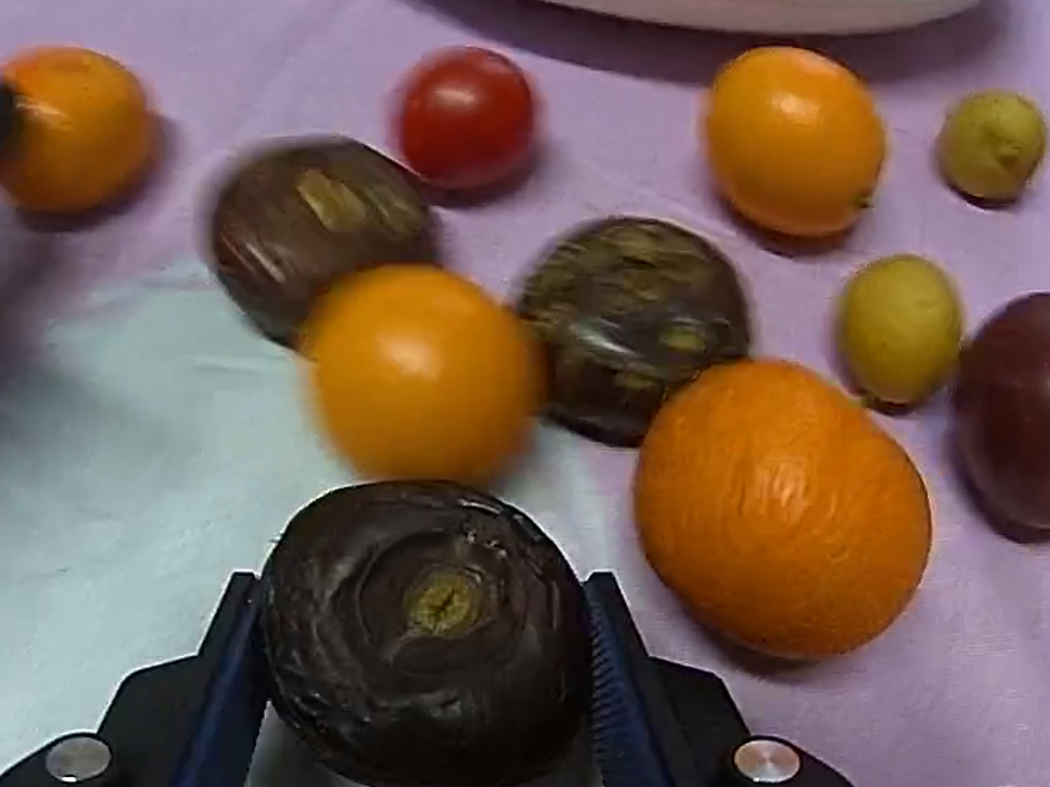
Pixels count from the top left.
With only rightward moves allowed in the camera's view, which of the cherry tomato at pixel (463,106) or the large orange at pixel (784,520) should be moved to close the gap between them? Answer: the cherry tomato
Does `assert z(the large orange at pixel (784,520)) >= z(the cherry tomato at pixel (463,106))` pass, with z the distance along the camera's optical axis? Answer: no
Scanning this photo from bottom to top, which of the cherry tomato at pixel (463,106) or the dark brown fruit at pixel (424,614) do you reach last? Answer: the cherry tomato
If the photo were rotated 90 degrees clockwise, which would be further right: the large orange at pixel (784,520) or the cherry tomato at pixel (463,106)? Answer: the cherry tomato
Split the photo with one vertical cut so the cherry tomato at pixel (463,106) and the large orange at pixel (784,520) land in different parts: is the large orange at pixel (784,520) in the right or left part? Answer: right
